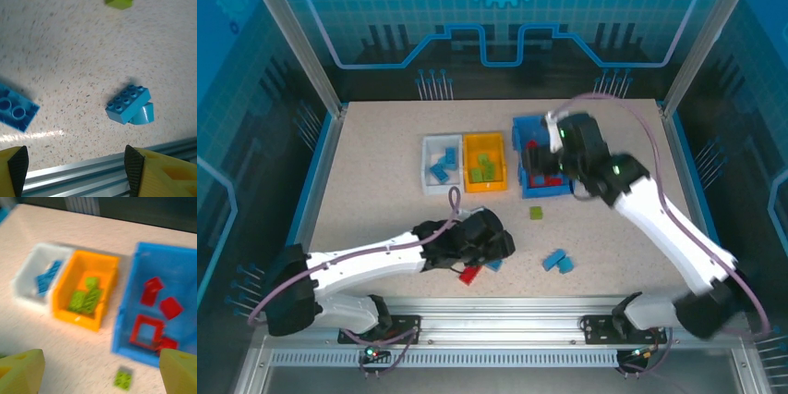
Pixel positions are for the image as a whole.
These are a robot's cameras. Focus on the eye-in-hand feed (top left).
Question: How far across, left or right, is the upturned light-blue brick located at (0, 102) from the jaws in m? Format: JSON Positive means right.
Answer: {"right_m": -0.072}

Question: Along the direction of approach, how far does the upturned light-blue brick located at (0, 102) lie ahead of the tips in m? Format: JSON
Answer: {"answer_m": 0.066}

